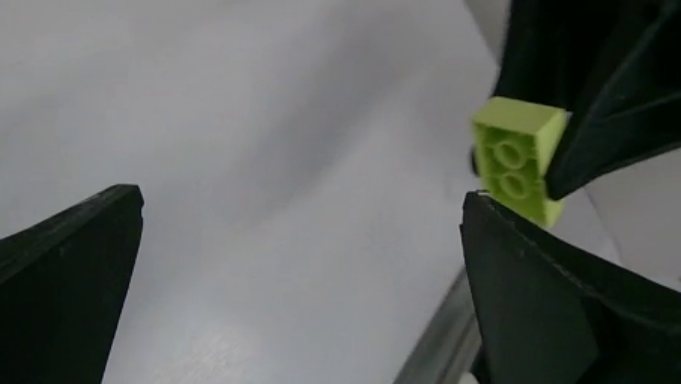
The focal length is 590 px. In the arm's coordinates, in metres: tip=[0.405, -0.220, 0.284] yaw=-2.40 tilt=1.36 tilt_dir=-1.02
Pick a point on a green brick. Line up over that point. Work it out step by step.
Green brick: at (517, 133)
Spot straight below the gripper: (1, 304)
Error right in the image ≈ 0.106 m
Error up in the image ≈ 0.049 m
Image right, in the arm's axes = (cos(yaw), sin(yaw)) = (cos(-2.40), sin(-2.40)) = (-0.737, -0.675)
Image up, in the arm's axes = (-sin(yaw), cos(yaw)) = (0.675, -0.737)
Move = error right × image right + error up × image up = 0.106 × (-0.737, -0.675) + 0.049 × (0.675, -0.737) = (-0.045, -0.108) m
Goal = tip + move = (0.405, -0.220) + (-0.045, -0.108) = (0.360, -0.328) m
Distance to move = √((-0.045)² + (-0.108)²) = 0.117 m
Lined up to begin with (within 0.02 m)? 0.117 ≥ 0.02, so no
